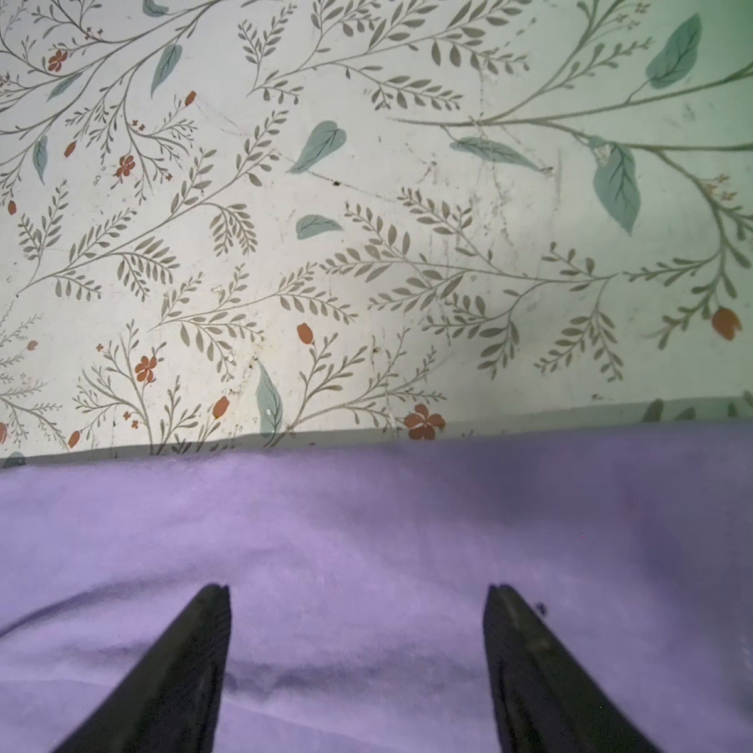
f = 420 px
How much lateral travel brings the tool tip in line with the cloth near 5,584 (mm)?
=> 169 millimetres left
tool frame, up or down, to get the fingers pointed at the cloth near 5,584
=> down
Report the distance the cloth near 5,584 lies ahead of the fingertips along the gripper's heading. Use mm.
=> 78 millimetres
